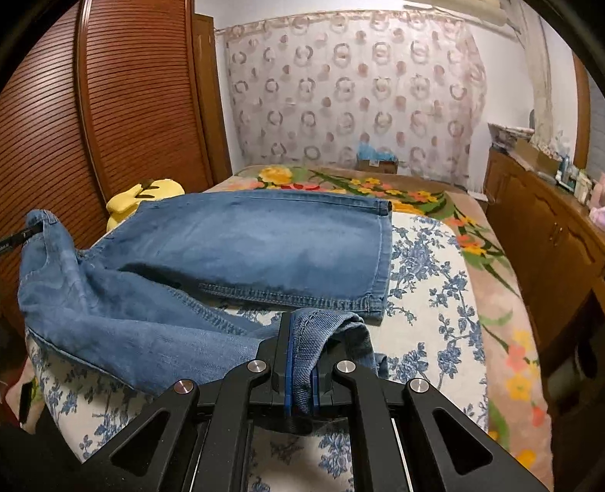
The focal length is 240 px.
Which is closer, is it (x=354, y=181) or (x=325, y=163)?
(x=354, y=181)

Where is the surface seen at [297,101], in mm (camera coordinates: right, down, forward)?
(-38, -1251, 1809)

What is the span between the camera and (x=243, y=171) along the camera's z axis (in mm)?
1463

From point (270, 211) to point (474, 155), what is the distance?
204.3cm

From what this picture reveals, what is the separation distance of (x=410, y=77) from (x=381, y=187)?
1134mm

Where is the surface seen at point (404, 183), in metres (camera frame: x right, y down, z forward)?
(0.581, -0.368, 1.263)

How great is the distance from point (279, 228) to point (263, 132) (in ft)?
6.721

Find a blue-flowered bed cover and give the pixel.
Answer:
(429, 290)

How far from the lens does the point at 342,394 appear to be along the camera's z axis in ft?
0.222

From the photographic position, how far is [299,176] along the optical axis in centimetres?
134.0

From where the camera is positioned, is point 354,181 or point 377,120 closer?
point 354,181

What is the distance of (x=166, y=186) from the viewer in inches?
34.66

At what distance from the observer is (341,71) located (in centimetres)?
156.5

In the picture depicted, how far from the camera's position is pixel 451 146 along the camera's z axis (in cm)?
157.9

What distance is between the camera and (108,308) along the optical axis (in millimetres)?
208

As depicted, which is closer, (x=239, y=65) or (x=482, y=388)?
(x=482, y=388)

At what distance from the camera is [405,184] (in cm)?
125.1

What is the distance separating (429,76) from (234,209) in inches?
76.52
